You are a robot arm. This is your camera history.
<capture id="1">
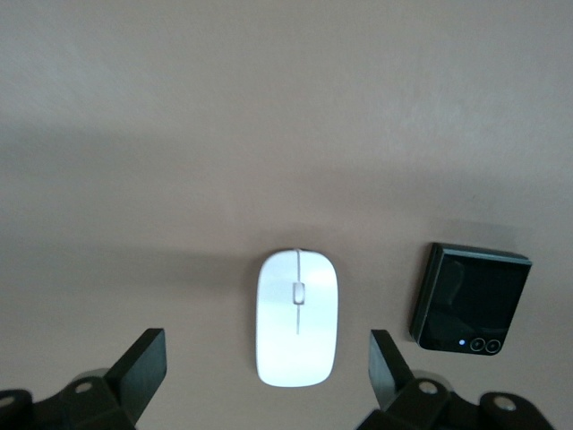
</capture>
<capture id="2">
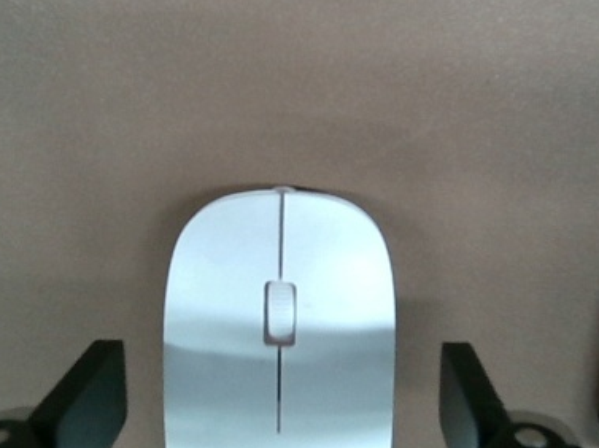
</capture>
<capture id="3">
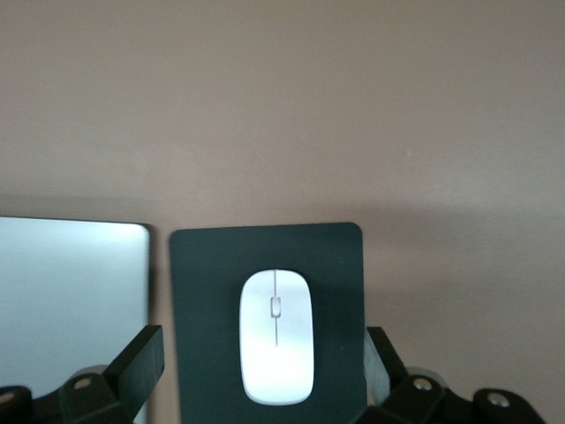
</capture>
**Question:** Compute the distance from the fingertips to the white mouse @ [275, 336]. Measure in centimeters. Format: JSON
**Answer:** {"result_cm": 11.7}

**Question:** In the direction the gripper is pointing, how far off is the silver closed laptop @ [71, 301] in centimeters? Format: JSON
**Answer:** {"result_cm": 11.5}

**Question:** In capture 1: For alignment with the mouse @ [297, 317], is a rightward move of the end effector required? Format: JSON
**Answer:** {"result": true}

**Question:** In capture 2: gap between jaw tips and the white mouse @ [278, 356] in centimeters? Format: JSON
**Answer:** {"result_cm": 2.4}

